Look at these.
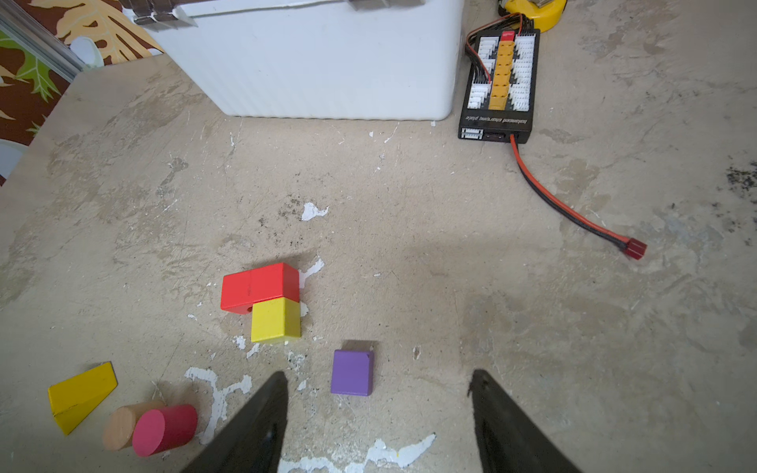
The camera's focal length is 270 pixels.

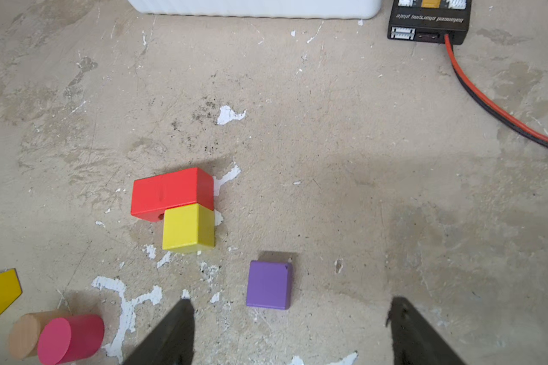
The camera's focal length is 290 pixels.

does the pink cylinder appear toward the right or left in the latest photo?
left

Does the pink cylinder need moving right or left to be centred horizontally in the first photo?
right

